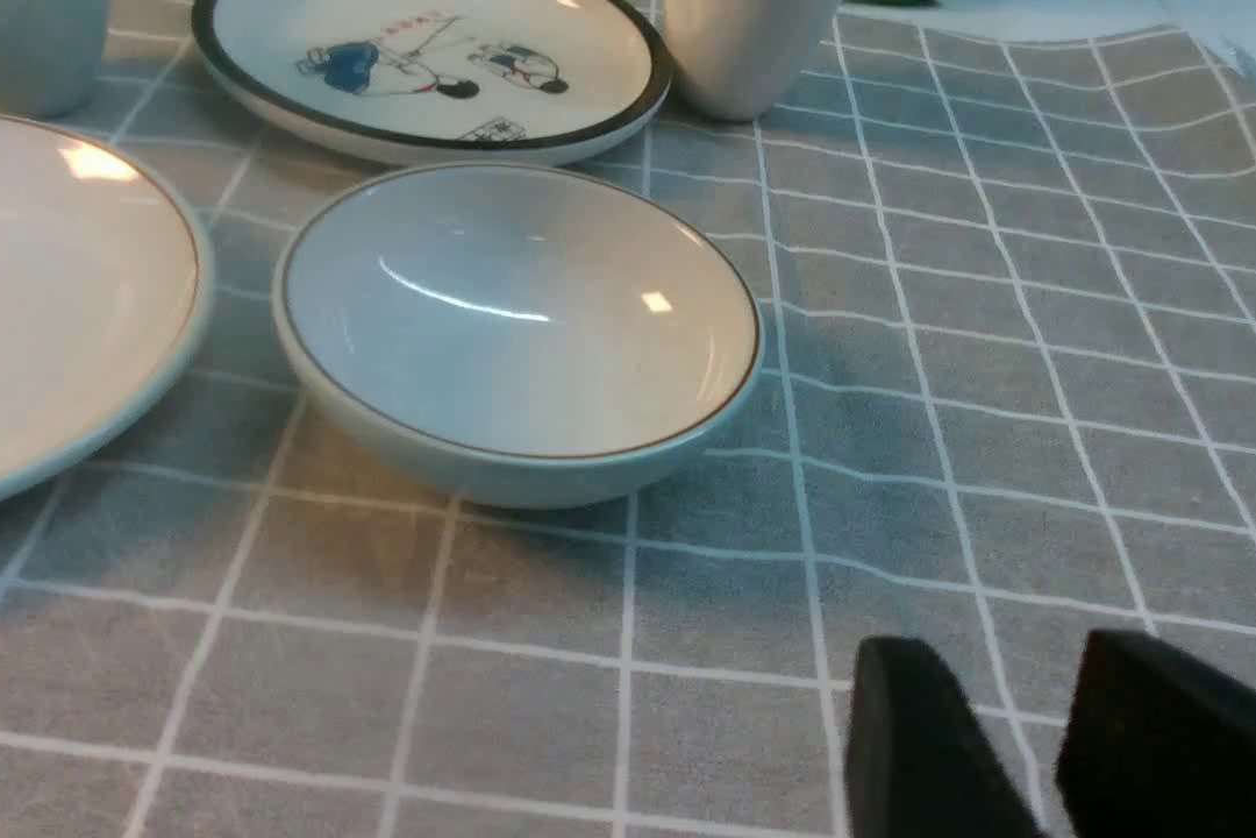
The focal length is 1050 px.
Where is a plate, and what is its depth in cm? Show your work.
Location: (404, 83)
Edges: (219, 82), (669, 82)
Apparent size = 669 - 219 = 450 px
Physical size ≈ 17.6 cm
Depth = focal length × physical size / apparent size = 1050 × 17.6 / 450 = 41.1 cm
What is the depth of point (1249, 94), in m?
0.562
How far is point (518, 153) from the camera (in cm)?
38.8
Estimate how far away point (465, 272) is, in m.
0.328
